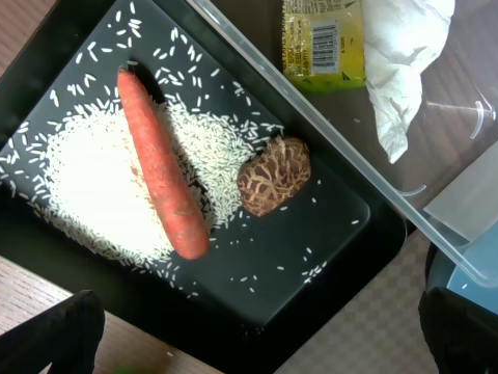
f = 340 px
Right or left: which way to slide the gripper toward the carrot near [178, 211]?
Left

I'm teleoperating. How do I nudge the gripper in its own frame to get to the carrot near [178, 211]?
Left by 0.056 m, down by 0.043 m, forward by 0.127 m

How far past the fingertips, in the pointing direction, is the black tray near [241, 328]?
Roughly 0.149 m

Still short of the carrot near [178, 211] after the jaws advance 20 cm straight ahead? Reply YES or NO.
NO

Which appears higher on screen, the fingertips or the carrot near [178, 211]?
The carrot near [178, 211]

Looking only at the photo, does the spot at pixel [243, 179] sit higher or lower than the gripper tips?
Higher

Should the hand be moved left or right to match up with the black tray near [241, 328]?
Left

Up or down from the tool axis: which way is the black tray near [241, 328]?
Down

